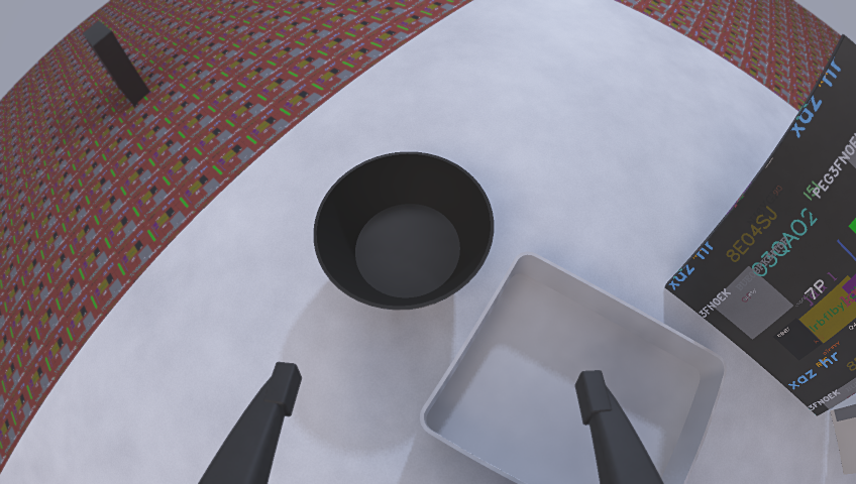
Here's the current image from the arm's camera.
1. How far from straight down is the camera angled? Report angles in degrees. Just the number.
28
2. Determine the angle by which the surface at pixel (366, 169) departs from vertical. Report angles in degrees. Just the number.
19
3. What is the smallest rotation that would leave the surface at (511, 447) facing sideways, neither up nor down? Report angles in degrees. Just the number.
90
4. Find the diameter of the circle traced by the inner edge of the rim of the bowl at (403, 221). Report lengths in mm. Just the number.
77
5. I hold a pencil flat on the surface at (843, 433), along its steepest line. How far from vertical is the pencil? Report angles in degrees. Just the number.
0
